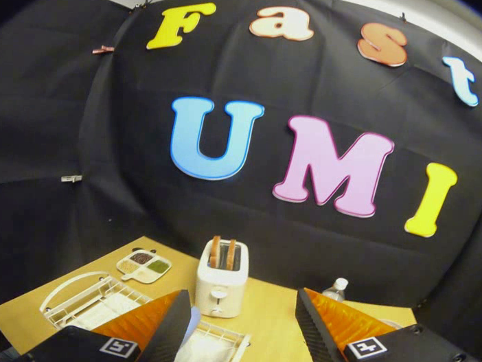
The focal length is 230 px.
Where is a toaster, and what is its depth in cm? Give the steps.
Position in the image: (221, 279)
Endpoints: (196, 273), (246, 283)
Span in the image = sqrt((246 - 196)**2 + (283 - 273)**2) = 51 px
Physical span ~ 11.4 cm
Distance from the camera = focal length * physical span / span in the image = 230 * 11.4 / 51 = 51.4 cm
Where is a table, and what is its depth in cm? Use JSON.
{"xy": [271, 351], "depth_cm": 41.1}
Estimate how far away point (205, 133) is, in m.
0.724
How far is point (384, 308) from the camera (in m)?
0.596
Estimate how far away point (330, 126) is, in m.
0.628
